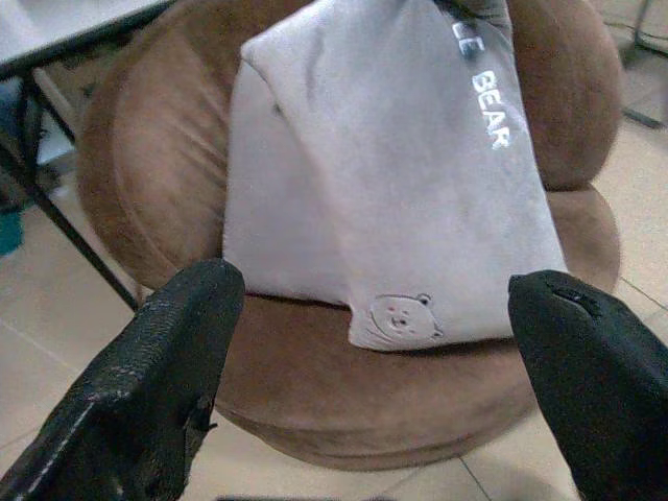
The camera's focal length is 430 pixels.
Prompt: At which pixel can you see the pillow, and how far away, in mm?
Response: x=398, y=177, 457 mm

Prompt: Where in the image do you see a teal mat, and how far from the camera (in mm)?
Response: No teal mat in this image

